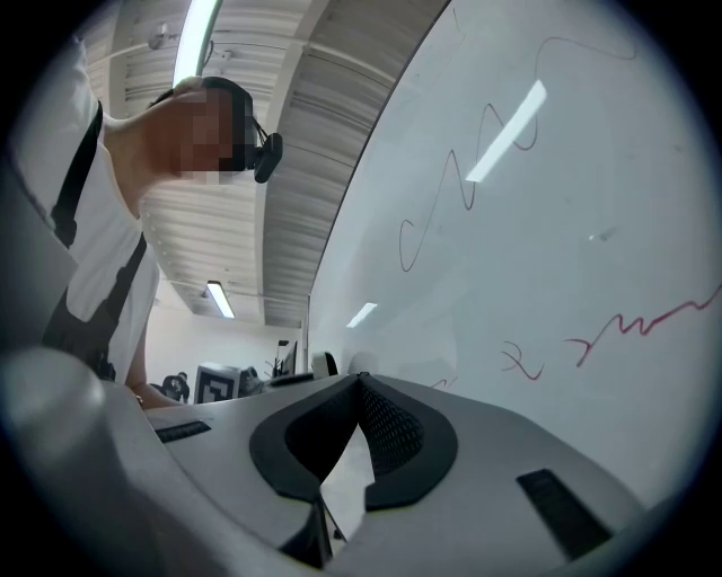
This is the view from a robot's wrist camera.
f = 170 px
(1) Which one is less deep in the scene, the point at x=448, y=243 or the point at x=389, y=150?
Solution: point at x=448, y=243
(2) farther from camera: the point at x=397, y=337 than the point at x=454, y=357?
Solution: Yes.
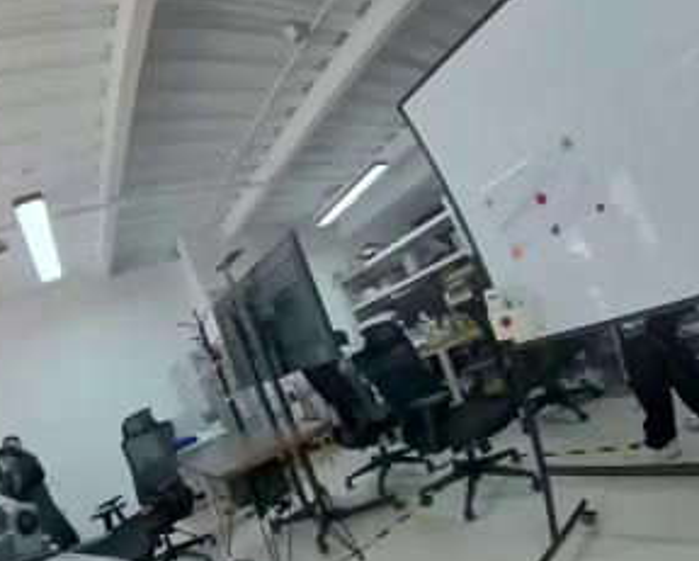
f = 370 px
(3) Which one is less deep in the scene, the point at x=542, y=370 or the point at x=146, y=367?
Solution: point at x=542, y=370
(4) farther from camera: the point at x=336, y=163 than the point at x=248, y=336?
Solution: Yes.
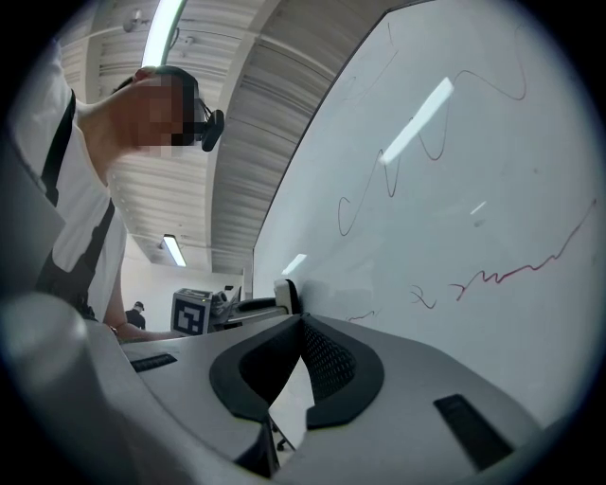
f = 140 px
(5) Which one is less deep in the scene, the point at x=342, y=172 or the point at x=298, y=159?
Solution: point at x=342, y=172
(6) farther from camera: the point at x=418, y=184 than the point at x=335, y=171?
Solution: No.
